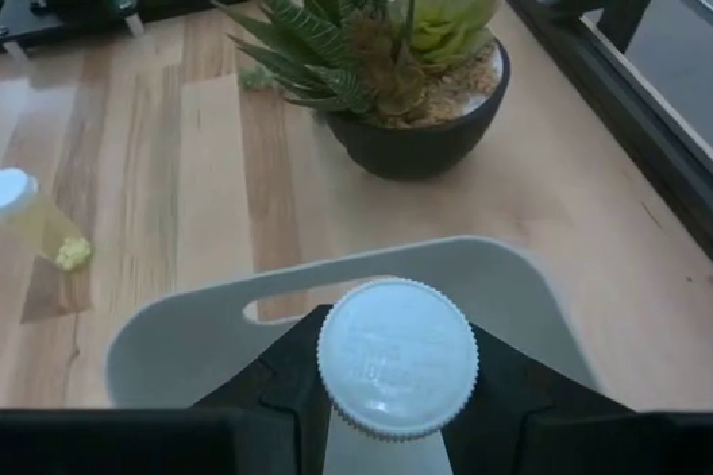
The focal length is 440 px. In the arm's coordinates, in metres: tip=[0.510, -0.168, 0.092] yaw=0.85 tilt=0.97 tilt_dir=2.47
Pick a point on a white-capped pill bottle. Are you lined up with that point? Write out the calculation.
White-capped pill bottle: pixel (397, 354)
Going straight down, the gripper lands at: (379, 416)
Offset right in the picture: about 0.002 m
Offset up in the picture: about -0.021 m, ignoring height (the point only appears above the landing spot because of the viewpoint)
Picture right, in the arm's axes = (cos(yaw), sin(yaw)) = (cos(0.85), sin(0.85)) = (0.660, 0.751)
Picture up, in the arm's axes = (-sin(yaw), cos(yaw)) = (-0.751, 0.660)
Move = offset right * picture right + offset up * picture up = 0.002 * (0.660, 0.751) + (-0.021) * (-0.751, 0.660) = (0.017, -0.012) m
New position = tip + move = (0.510, -0.168) + (0.017, -0.012) = (0.527, -0.180) m
Length of the move = sqrt(0.017^2 + (-0.012)^2) = 0.021 m
Lined up (within 0.02 m)? 0.021 >= 0.02, so no
